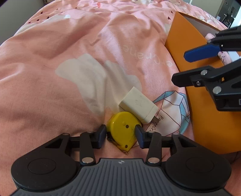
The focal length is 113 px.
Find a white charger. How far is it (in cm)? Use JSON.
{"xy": [139, 104], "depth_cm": 17.1}
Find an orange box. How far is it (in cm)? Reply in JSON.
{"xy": [203, 103], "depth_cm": 15.4}
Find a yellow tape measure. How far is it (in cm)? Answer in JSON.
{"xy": [122, 130], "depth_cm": 14.3}
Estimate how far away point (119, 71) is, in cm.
19.2
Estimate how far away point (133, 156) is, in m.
0.153
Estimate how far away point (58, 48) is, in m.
0.172
